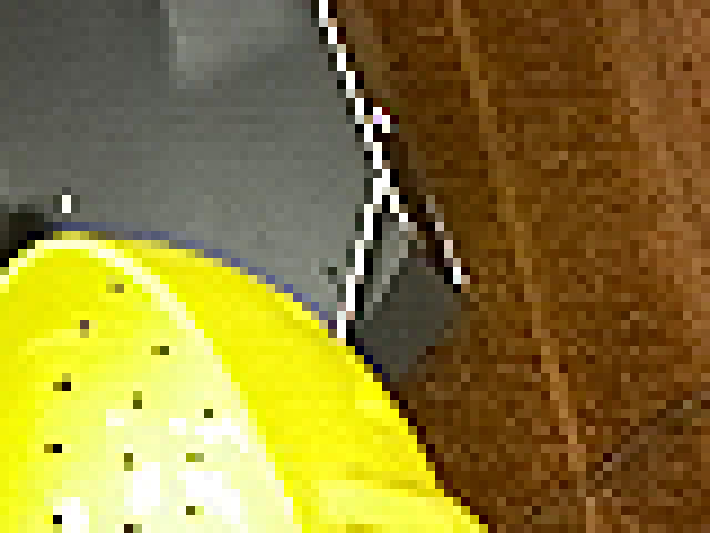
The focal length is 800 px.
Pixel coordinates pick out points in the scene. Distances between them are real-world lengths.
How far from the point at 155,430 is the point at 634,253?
580 millimetres

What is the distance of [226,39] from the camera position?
47.2 centimetres

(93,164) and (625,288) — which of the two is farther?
(625,288)

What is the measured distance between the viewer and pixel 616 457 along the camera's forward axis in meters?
0.693

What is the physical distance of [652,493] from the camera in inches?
27.14

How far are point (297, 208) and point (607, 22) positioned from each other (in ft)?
1.299

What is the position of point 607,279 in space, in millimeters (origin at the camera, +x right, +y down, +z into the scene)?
(211, 12, 701)

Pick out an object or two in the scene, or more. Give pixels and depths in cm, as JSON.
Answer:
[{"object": "yellow bowl", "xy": [173, 501], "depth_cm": 19.3}]

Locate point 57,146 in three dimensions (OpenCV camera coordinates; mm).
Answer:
(-186, -75, 488)

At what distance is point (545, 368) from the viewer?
705 millimetres

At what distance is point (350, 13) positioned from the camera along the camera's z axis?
0.492 metres

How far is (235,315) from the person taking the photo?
15.4 cm

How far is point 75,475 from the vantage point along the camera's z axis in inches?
7.52

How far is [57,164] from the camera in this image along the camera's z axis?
48.6 centimetres

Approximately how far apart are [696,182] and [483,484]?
0.309 metres

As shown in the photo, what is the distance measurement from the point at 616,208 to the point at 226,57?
1.250 feet

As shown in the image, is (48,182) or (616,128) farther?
(616,128)

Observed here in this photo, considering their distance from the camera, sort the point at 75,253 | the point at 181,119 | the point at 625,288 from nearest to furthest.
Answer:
1. the point at 75,253
2. the point at 181,119
3. the point at 625,288
